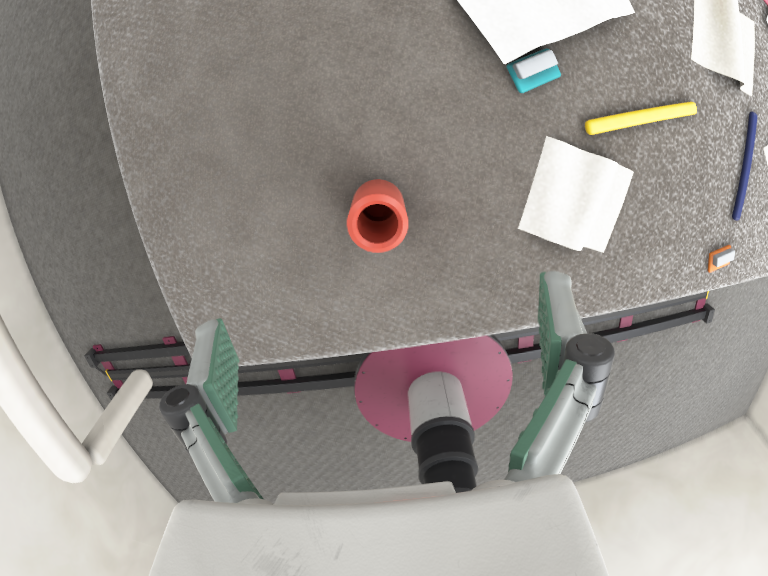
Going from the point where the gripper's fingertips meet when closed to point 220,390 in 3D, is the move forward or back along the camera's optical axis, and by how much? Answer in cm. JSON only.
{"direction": "back", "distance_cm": 3.8}

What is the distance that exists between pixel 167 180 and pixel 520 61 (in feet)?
1.09

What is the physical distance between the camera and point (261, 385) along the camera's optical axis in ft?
4.38

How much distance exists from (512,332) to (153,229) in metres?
1.16

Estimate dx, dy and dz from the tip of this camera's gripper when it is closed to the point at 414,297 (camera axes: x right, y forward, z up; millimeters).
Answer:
(31, 202, 4)

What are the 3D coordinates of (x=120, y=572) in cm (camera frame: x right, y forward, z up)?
(-137.5, 118.2, -148.4)

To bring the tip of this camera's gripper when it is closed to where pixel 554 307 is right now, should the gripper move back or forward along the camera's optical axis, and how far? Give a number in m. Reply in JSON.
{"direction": "back", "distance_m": 0.037}

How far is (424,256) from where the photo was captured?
1.117 feet

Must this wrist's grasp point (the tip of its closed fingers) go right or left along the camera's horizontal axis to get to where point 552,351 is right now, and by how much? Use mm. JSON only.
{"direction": "right", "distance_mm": 55}

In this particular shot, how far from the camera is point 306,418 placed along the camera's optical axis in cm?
146.1

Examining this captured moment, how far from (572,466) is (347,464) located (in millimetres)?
1212

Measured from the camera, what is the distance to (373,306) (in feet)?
1.19

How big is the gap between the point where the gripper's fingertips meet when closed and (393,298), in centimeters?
20.3

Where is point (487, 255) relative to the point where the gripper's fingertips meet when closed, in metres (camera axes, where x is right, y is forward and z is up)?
(0.099, 0.183, 0.044)

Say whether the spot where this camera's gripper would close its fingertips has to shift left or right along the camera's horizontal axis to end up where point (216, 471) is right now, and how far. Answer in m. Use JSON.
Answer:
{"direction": "left", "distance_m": 0.041}

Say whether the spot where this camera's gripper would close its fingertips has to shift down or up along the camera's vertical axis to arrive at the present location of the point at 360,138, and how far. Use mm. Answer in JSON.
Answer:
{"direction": "up", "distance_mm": 138}

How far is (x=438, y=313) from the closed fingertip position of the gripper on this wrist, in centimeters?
21.8

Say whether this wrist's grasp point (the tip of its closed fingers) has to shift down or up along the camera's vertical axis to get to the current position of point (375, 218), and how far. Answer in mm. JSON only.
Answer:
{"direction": "up", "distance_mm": 75}

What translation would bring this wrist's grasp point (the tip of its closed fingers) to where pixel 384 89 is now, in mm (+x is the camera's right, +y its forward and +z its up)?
(2, 116, 175)

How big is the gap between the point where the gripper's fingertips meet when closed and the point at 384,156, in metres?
0.19
